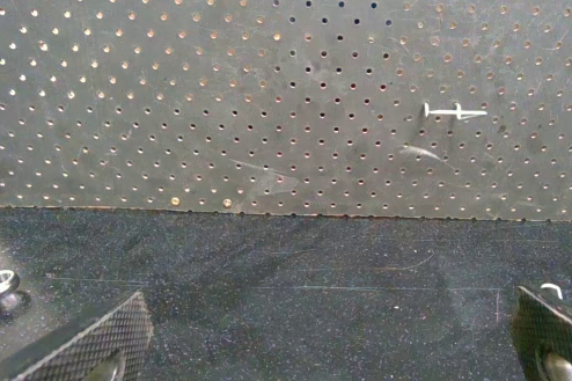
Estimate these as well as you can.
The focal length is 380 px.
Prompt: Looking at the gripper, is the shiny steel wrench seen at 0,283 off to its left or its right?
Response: Left.

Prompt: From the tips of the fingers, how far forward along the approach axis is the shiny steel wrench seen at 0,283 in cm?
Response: 13.4 cm.

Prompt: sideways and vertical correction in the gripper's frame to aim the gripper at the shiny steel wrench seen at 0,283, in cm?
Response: 25.9 cm left, 13.1 cm down.

